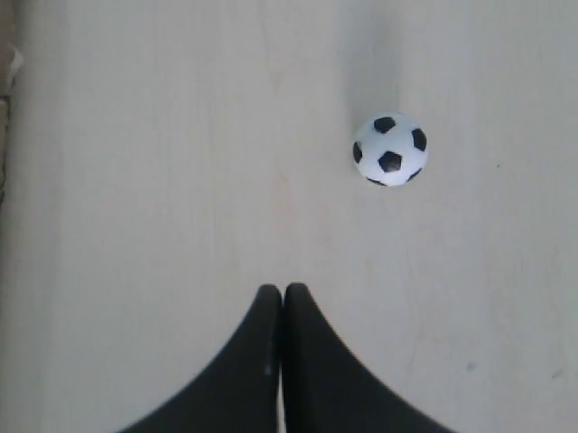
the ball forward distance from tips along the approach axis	9.3 cm
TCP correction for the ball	4.8 cm to the right and 2.4 cm up
